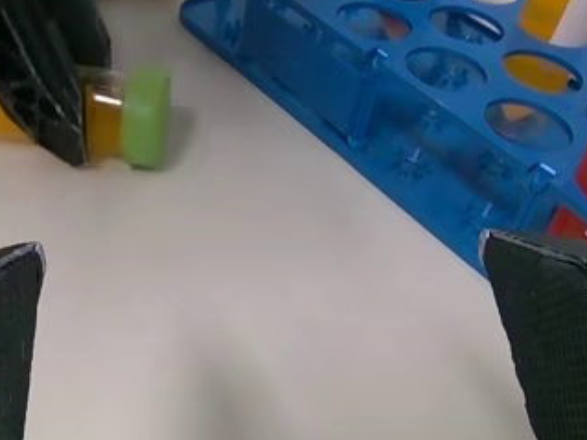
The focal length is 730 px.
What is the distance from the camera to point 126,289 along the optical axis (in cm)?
20.9

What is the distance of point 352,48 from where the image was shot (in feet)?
0.844

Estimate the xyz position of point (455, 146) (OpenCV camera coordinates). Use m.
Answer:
(0.053, -0.024, 0.254)

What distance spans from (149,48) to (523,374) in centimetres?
24.8

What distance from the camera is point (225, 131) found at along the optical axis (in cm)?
27.7

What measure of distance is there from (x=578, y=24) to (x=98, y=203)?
184mm

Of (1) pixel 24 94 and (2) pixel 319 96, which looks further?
(2) pixel 319 96

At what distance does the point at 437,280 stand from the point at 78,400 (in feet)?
0.400

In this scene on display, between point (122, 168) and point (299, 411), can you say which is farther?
point (122, 168)

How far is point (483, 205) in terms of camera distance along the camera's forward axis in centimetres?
25.3

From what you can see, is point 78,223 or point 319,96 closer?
point 78,223

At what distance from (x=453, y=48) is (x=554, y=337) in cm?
19.2

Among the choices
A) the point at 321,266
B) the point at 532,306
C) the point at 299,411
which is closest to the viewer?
the point at 532,306

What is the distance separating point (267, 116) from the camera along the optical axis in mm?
290

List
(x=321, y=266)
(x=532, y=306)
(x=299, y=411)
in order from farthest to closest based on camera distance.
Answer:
(x=321, y=266) > (x=299, y=411) > (x=532, y=306)

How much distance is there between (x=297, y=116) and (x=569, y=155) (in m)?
0.103

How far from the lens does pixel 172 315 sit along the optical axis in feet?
0.674

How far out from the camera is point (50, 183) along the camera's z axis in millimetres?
234

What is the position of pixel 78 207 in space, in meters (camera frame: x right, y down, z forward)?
(-0.069, -0.004, 0.228)

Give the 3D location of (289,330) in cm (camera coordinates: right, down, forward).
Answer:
(-0.1, 3.2, 21.1)

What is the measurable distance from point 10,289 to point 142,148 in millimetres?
161

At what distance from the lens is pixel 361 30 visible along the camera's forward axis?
11.02 inches

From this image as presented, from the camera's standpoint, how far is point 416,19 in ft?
0.915
